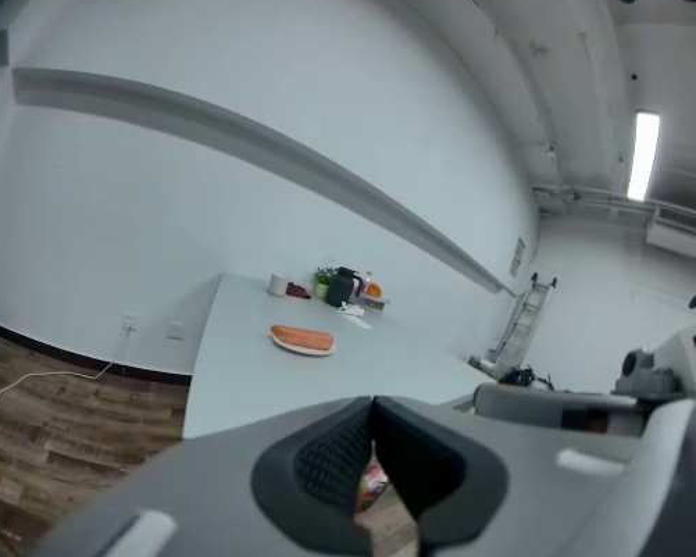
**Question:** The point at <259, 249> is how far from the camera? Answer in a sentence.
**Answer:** By my estimate, the point at <259, 249> is 1.06 m from the camera.

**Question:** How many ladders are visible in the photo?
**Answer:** One ladder is visible.

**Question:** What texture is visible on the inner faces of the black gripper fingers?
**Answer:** A crosshatched, grid-like texture

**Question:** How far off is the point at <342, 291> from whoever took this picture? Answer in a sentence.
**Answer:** Looking through the camera, the point at <342, 291> is about 1.07 m away.

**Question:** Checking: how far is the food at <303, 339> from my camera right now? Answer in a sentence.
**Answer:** From the viewpoint of this photo, the food at <303, 339> is 0.52 m away.

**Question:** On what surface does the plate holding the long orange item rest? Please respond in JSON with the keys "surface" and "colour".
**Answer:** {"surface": "table", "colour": "white"}

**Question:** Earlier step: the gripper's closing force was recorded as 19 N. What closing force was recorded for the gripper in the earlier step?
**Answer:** 19 N

